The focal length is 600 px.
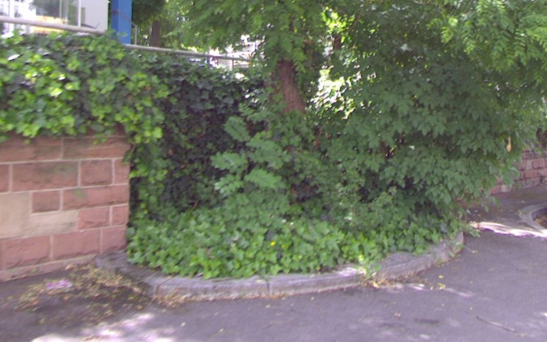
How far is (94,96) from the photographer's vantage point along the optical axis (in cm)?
429

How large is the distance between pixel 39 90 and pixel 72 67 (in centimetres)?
34

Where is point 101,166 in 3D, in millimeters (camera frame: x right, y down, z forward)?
(-1334, -31, 4581)

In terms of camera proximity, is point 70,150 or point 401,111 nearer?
point 70,150

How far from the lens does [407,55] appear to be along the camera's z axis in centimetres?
561

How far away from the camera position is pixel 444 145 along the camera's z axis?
5699 mm

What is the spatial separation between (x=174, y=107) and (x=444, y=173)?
2.61 m

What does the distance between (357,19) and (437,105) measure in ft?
3.32

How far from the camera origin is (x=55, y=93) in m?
4.02

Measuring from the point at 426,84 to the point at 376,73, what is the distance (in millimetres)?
551

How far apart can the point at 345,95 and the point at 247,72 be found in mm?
1446

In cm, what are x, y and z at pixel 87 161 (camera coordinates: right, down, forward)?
(-142, -7, 451)

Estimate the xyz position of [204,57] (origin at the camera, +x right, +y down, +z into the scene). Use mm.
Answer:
(-770, -1215, 6552)

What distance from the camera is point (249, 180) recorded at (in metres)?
4.73

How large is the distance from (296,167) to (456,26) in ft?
6.11

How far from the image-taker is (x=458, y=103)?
5.25 m

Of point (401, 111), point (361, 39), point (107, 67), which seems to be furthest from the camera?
point (361, 39)

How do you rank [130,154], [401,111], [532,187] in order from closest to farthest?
1. [130,154]
2. [401,111]
3. [532,187]

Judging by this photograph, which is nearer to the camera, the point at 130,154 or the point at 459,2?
the point at 459,2

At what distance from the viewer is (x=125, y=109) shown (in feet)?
14.5

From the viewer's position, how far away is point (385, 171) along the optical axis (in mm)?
5332

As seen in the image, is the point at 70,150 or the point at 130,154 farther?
the point at 130,154

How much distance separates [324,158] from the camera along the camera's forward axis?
560cm
